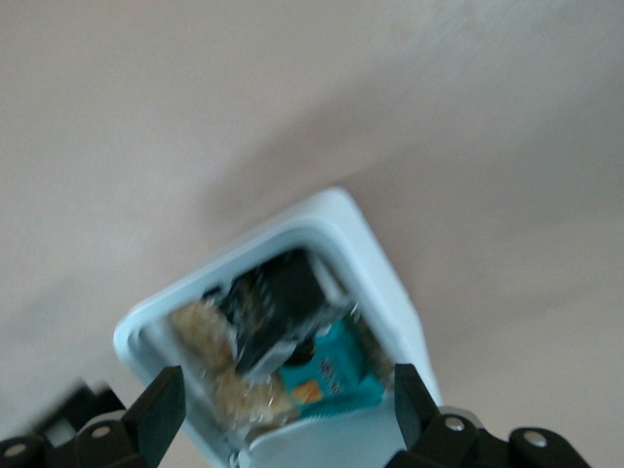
From the point at column 126, row 112, how far is the point at column 347, row 257? Measure in m. Leave out the unit. -> 0.235
What distance is the point at column 126, row 112 from the camera at? Measure in m. Leave out the unit. -> 0.304
Okay, the point at column 347, row 257 versus the point at column 223, row 366: which one's closer to the camera? -> point at column 347, row 257
What depth does the camera see the point at column 468, row 305 at? Measure in m. Leave out the unit. -> 0.309
Let me know the depth of the point at column 563, row 202. Measure in m. Leave out the unit. -> 0.273
Camera-to-point at column 118, row 427 range? Measure in m. Leave out the unit. -> 0.107
Could you estimate how far the point at column 335, row 387 is from the camera? Measure in m. Leave out the unit. -> 0.225
